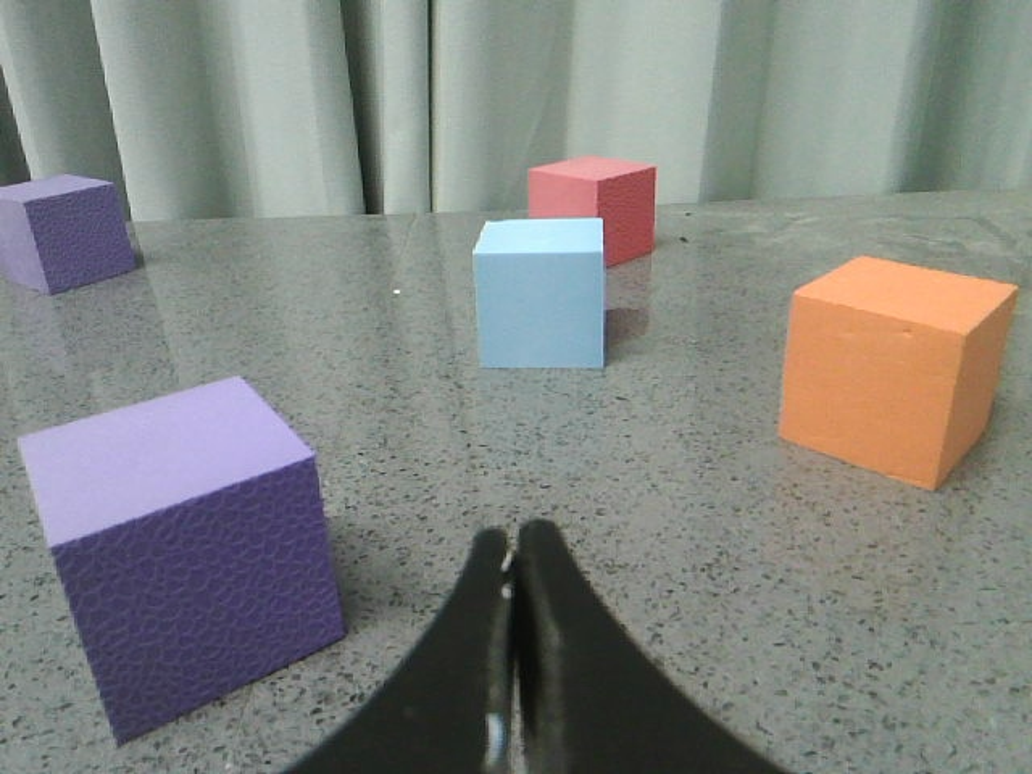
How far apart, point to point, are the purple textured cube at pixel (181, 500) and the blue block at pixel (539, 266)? roughly 21.8cm
